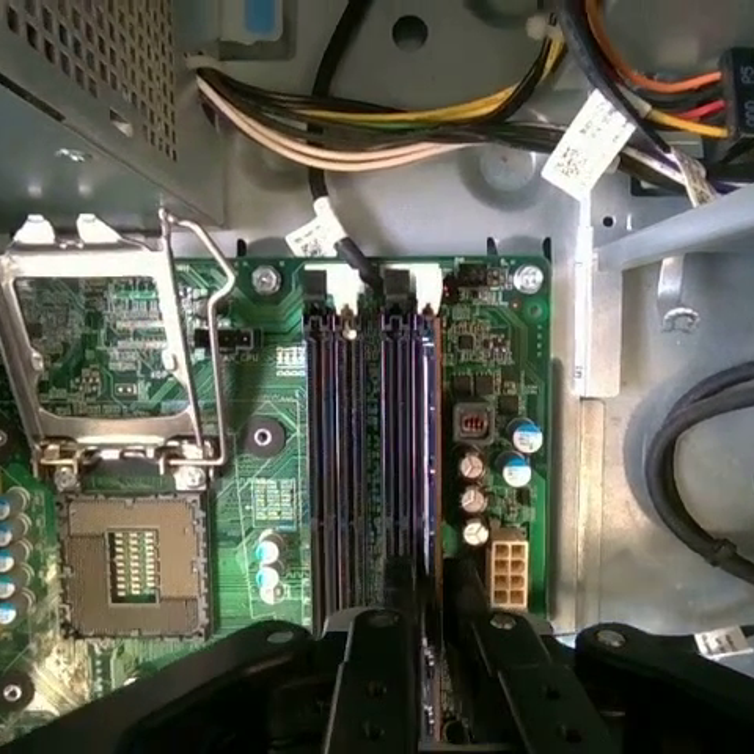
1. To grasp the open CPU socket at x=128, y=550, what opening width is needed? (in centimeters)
4.0 centimetres
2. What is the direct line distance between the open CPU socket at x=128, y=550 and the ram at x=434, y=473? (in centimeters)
9.1 centimetres
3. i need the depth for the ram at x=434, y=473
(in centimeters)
15.7 centimetres
